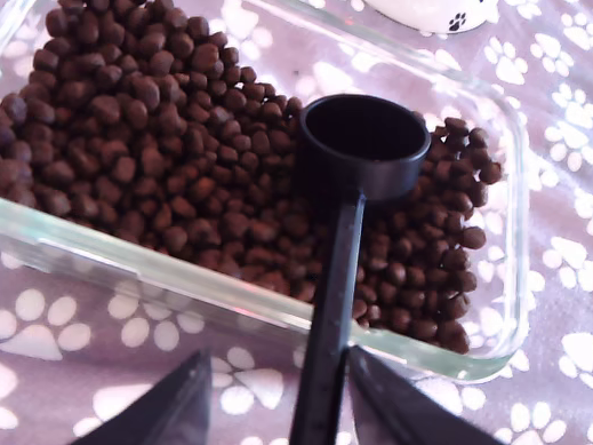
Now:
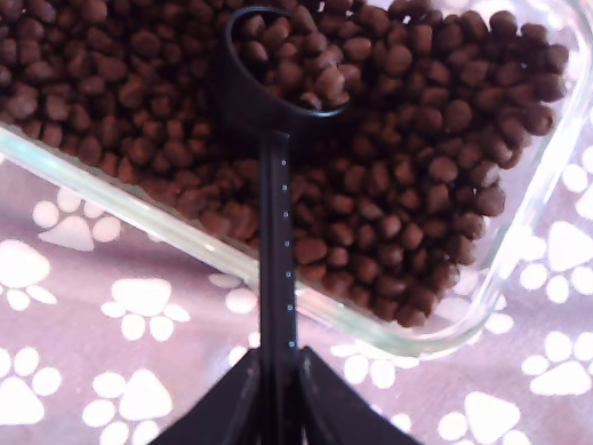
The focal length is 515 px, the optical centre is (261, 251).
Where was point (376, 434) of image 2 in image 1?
on the gripper
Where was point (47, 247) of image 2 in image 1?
[10, 358]
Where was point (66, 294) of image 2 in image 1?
[34, 412]
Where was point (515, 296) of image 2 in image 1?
hidden
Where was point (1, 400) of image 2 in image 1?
out of view
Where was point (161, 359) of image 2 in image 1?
out of view
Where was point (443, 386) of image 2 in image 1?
out of view
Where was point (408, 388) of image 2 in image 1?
out of view
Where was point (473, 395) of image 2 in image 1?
out of view
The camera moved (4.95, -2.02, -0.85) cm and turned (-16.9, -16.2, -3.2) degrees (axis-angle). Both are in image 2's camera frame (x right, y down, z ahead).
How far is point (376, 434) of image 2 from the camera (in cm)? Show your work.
Same point in image 1: it moves with the camera, so can't triangulate
Depth ~ 8.7 cm
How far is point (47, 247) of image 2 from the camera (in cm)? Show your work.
Same point in image 1: (10, 358)
Lens distortion: small
Without the rotation = (10, 358) rotated by (16.9, 16.2, 3.2) degrees = (174, 192)
Parallax in x = 174 - 47 = 127 px
Pixels from centre = 174 - 261 = -87 px
Depth = (focal length * move right - pixels from centre * move ahead) / parallax = (515 * 4.95 - (-87) * (-0.85)) / 127 = (2549.25 - 73.95) / 127 = 2475.3 / 127 = 19.5 cm
